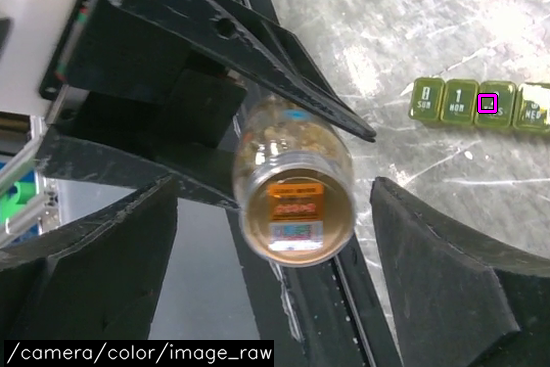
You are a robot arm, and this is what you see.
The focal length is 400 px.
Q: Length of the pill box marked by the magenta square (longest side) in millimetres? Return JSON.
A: {"value_mm": 40}
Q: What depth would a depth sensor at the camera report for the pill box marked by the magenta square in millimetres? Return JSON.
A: {"value_mm": 343}
